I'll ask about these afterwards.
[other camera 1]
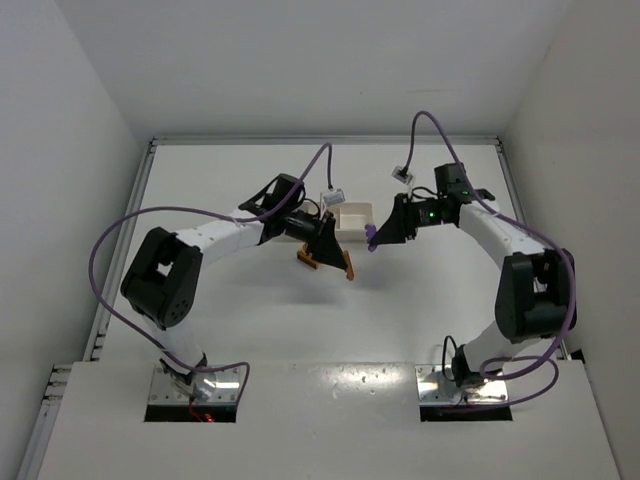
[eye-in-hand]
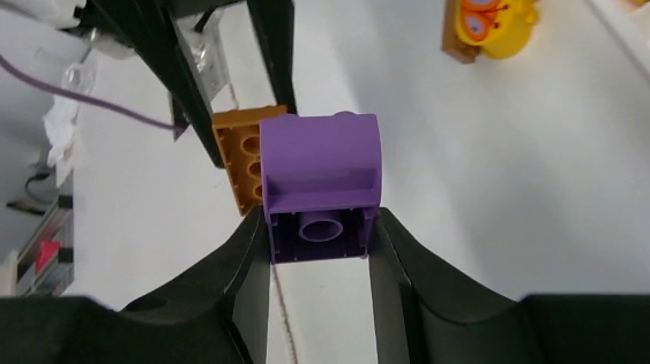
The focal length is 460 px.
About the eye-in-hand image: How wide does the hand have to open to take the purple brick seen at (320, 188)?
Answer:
Close to 3.1 centimeters.
